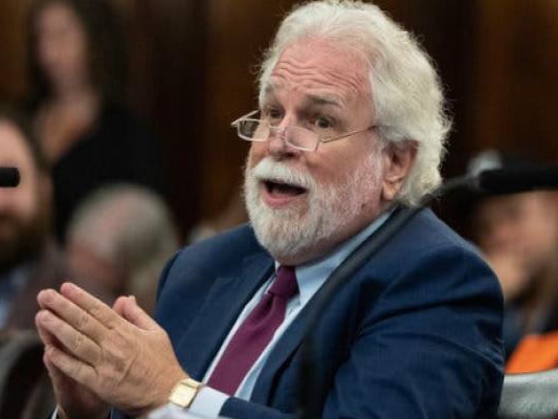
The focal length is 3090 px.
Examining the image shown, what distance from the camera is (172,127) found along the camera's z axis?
42.2 feet

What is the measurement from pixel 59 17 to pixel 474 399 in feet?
19.6

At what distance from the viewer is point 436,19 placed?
42.1 feet

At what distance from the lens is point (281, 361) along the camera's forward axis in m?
5.43

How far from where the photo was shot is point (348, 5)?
597 centimetres

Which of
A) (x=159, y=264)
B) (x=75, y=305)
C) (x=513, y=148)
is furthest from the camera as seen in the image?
(x=513, y=148)

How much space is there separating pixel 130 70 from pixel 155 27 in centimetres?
74

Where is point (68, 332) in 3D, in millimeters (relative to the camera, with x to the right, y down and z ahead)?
(-350, 205, 5137)

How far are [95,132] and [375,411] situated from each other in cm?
624

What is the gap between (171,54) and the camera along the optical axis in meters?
12.7

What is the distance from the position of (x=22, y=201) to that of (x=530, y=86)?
15.4 ft

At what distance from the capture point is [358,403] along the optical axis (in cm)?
516

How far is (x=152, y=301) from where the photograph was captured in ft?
30.4

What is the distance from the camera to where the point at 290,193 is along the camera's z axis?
5793 millimetres

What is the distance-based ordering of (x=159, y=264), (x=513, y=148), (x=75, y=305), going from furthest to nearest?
(x=513, y=148) > (x=159, y=264) > (x=75, y=305)

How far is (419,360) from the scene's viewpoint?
519 cm

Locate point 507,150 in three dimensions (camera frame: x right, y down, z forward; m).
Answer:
(0.90, -0.23, 12.11)

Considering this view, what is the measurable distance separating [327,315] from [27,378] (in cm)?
93

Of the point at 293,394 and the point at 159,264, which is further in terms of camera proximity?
the point at 159,264

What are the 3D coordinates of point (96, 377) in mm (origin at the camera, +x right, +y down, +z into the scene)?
(-305, 281, 5168)

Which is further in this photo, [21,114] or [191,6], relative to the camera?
[191,6]

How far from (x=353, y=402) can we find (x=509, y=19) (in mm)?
7905

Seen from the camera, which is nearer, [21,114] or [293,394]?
[293,394]
